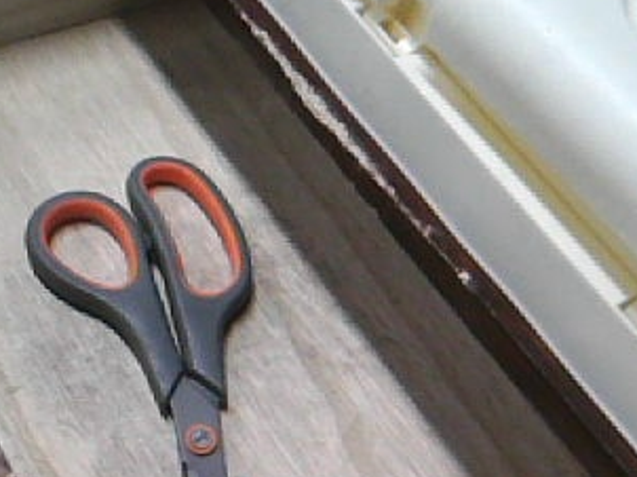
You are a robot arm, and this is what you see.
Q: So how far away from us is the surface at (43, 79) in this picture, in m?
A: That's 0.417 meters.
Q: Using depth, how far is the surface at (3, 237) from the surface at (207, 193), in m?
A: It comes to 0.077 meters.
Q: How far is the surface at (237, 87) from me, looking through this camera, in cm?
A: Close to 44.2 centimeters.
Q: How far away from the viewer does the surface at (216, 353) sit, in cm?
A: It's about 34.8 centimeters away.
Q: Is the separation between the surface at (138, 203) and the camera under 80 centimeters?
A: Yes
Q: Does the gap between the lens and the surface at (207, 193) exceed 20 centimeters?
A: Yes
